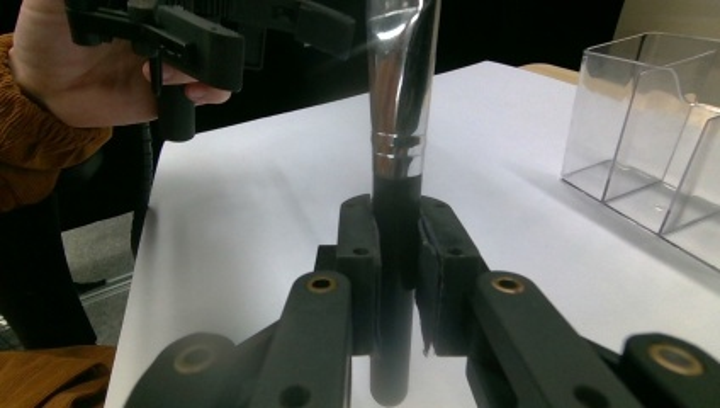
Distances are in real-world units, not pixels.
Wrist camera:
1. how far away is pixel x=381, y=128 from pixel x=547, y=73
59.0 cm
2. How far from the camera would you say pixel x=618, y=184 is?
24.6 cm
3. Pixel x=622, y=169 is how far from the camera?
23.9 cm
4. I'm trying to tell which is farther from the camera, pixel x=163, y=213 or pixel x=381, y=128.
Pixel x=163, y=213
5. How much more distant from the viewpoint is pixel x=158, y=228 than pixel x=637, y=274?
10.5 cm
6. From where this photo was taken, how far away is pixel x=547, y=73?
56.0 cm
